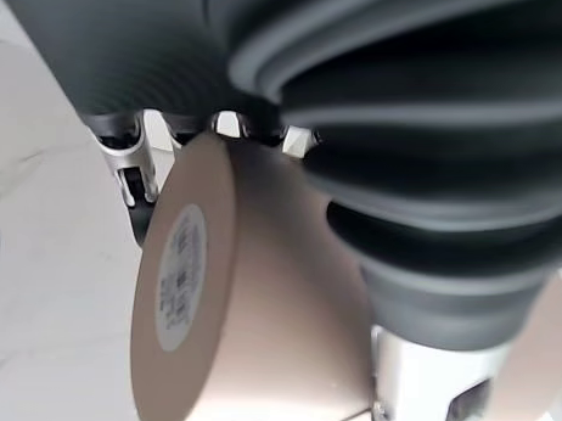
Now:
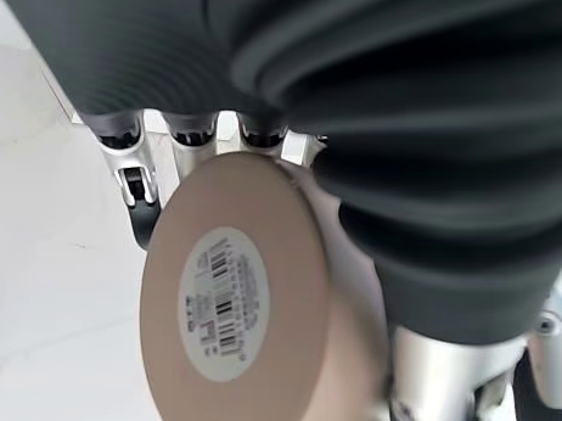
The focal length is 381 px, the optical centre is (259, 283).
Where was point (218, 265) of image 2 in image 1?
moved
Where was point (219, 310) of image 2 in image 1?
moved
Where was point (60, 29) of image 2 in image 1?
on the gripper
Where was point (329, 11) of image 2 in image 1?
on the gripper
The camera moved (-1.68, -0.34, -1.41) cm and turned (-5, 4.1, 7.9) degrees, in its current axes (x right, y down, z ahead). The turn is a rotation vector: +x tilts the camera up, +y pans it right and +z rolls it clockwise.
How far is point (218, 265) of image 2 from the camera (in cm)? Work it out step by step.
Same point in image 1: it moved, so can't triangulate
Depth by eye ≈ 11.4 cm
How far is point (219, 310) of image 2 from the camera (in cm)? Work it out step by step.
Same point in image 1: it moved, so can't triangulate
Depth by eye ≈ 11.2 cm
